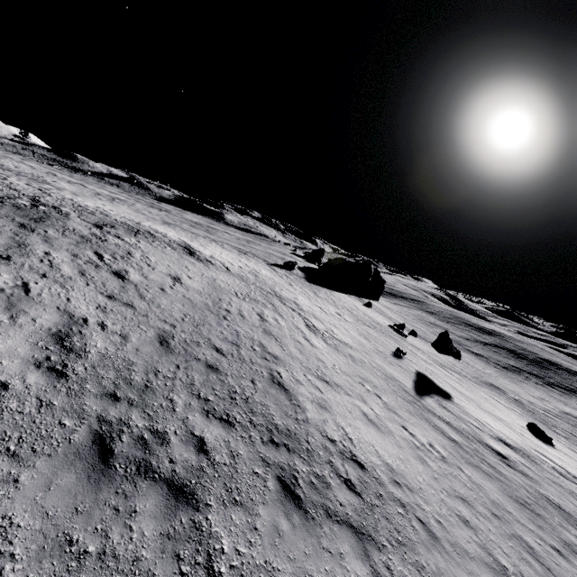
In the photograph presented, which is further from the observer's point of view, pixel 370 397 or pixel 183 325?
pixel 370 397

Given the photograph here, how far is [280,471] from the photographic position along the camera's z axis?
22.9ft

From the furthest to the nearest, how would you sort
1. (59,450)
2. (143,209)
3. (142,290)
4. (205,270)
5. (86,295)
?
(143,209)
(205,270)
(142,290)
(86,295)
(59,450)

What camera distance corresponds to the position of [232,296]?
17.0 meters

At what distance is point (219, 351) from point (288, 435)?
3918 millimetres

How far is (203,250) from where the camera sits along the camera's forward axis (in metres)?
27.2

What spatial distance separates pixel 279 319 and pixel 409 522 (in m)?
11.1

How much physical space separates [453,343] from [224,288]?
5964 cm

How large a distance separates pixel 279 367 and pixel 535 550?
9741 millimetres

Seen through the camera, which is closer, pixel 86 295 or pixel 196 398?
pixel 196 398

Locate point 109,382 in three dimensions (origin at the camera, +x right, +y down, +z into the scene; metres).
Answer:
(-4.39, 2.31, 7.07)

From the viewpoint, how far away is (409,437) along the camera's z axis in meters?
11.7

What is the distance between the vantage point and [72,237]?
14398mm

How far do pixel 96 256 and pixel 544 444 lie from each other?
114 ft

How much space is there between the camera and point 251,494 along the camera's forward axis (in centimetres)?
612

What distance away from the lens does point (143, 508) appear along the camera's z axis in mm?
5035

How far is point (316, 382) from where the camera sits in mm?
11961

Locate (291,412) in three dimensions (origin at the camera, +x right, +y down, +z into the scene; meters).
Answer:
(0.10, 3.96, 9.21)

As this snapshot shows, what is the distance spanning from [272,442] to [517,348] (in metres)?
92.0

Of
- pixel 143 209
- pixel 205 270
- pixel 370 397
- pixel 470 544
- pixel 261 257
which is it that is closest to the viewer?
pixel 470 544

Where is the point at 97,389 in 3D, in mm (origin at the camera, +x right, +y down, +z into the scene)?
(-4461, 2373, 6750)

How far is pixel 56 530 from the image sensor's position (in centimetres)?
430

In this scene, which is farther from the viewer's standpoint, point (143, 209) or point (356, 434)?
point (143, 209)
